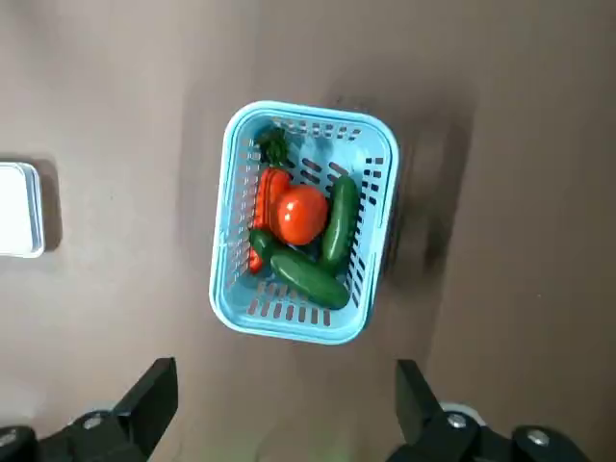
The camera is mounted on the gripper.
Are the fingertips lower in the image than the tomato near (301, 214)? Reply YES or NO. YES
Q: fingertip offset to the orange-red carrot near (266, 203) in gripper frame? 5.6cm to the left / 5.2cm up / 39.5cm forward
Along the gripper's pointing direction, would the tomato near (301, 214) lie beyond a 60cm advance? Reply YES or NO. NO
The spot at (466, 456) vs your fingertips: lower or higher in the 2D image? Lower
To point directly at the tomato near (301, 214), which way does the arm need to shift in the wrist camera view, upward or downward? Up
